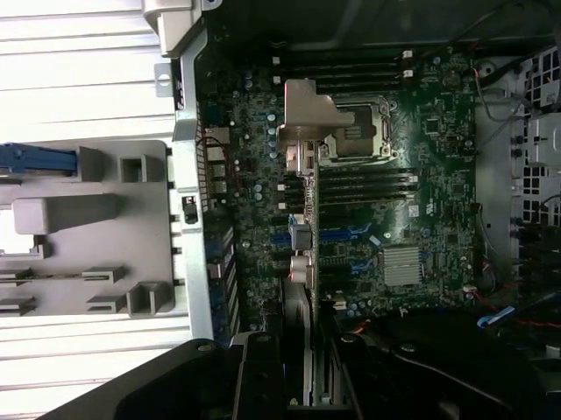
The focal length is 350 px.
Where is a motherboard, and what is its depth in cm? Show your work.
Pixel: (396, 172)
Edge pixels: (334, 58), (356, 316)
Span in the image = √((356 − 334)² + (316 − 58)²) = 259 px
Actual span ≈ 29.6 cm
Depth = focal length × actual span / span in the image = 350 × 29.6 / 259 = 40.0 cm
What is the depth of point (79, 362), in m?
0.430
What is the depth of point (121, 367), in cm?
43.0
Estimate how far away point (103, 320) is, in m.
0.425
